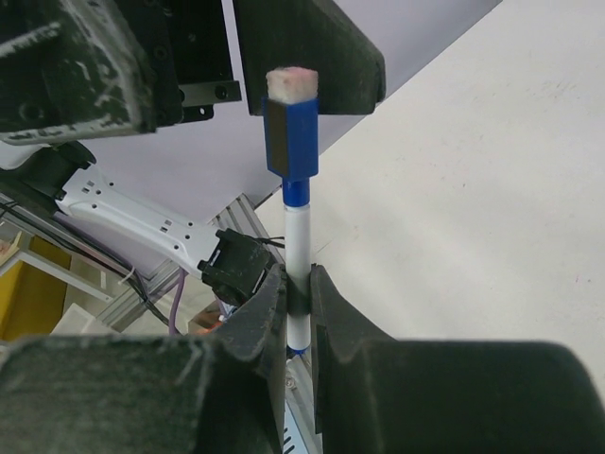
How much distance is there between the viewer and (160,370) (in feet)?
0.106

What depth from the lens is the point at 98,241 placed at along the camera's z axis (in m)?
0.726

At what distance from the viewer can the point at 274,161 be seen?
0.112 m

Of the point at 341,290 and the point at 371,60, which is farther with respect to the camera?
the point at 341,290

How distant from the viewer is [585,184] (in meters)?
0.418

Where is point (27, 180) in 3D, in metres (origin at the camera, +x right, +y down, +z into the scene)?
(-0.315, -0.056, 0.415)

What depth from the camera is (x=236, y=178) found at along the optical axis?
78.2cm

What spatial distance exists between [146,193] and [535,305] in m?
0.666

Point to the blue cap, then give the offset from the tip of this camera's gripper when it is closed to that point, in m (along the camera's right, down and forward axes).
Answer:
(291,142), offset (-0.002, -0.042, -0.046)

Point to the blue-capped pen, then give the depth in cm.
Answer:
(301, 235), 12.6 cm

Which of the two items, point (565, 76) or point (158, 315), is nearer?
point (565, 76)

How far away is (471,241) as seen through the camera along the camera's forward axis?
452mm

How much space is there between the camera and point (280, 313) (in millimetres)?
101

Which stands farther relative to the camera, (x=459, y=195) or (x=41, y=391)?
(x=459, y=195)

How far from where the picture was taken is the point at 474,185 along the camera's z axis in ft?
1.637

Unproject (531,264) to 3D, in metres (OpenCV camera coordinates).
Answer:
(0.249, 0.038, 0.399)

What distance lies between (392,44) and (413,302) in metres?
0.564

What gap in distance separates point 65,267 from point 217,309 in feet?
6.905
